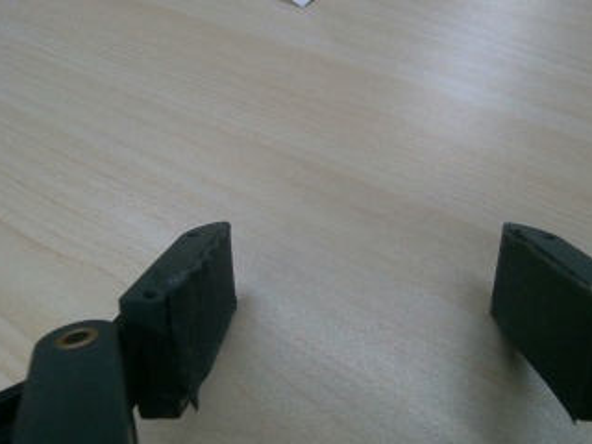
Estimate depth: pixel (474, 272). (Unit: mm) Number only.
110
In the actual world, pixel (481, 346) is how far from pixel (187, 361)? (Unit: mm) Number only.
72
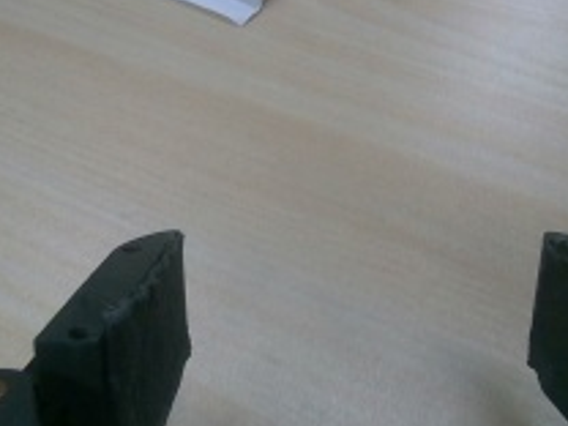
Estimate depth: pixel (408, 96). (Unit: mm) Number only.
167
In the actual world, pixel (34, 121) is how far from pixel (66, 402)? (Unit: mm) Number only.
123
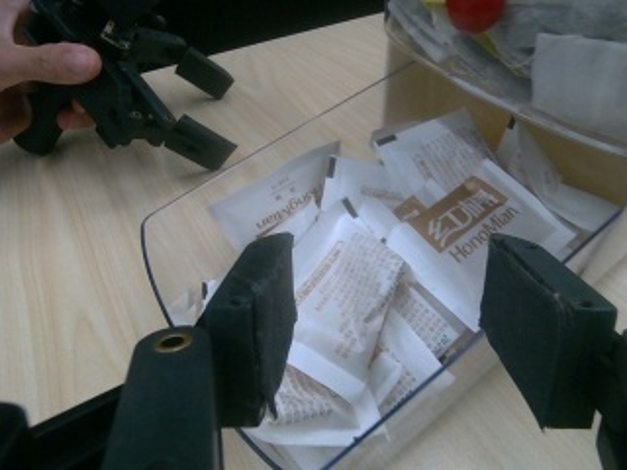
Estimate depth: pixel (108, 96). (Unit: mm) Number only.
244
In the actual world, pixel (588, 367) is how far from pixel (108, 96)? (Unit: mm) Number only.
257
